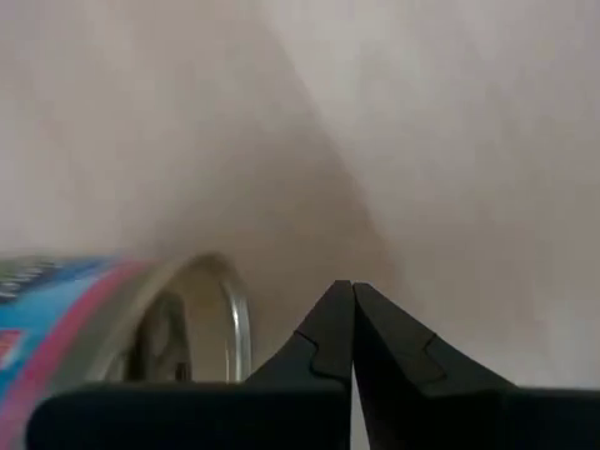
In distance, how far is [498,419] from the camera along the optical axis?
1.47 inches

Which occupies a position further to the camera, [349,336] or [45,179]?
[45,179]

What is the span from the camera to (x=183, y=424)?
3.5 cm

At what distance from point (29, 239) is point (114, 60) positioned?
0.186 ft

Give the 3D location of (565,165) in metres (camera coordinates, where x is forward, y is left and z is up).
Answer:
(0.111, -0.075, 0.017)

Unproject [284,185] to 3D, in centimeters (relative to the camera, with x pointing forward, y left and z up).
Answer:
(11.4, 0.4, 1.1)

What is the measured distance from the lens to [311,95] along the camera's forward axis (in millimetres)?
111

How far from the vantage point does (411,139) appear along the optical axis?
0.112 m

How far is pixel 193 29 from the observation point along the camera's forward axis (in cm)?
11.0

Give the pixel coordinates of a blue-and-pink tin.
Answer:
(78, 338)

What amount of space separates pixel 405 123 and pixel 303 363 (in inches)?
2.97

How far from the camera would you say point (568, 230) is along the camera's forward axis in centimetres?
11.3

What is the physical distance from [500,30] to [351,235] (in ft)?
0.227

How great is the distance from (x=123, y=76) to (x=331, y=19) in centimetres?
5.9

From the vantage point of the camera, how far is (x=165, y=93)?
11.3cm

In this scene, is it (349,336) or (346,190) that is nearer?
(349,336)

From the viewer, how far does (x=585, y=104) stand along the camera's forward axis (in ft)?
0.356
